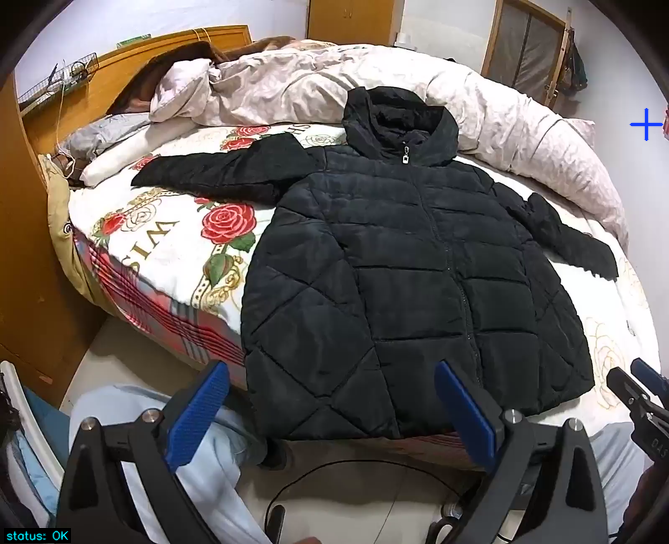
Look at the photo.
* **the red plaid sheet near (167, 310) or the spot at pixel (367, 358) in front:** spot at pixel (367, 358)
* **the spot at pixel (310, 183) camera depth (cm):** 38.4
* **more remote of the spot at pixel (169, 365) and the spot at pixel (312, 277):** spot at pixel (169, 365)
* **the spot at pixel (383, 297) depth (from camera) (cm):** 27.7
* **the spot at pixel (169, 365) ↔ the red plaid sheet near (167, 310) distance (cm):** 40.2
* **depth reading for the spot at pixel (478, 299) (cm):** 28.0
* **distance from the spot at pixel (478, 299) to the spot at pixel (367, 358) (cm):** 16.0
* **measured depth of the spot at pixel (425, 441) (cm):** 27.4
